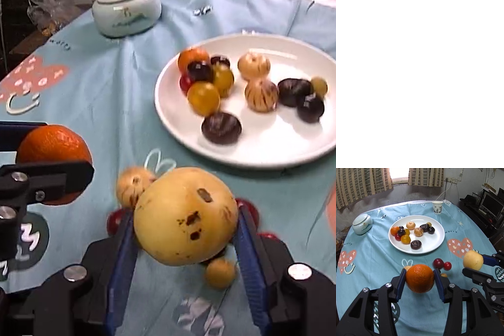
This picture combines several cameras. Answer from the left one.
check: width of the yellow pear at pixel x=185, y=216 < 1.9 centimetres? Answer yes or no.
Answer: No.
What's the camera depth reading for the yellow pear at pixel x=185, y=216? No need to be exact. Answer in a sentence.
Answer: In this image, the depth of the yellow pear at pixel x=185, y=216 is roughly 9 centimetres.
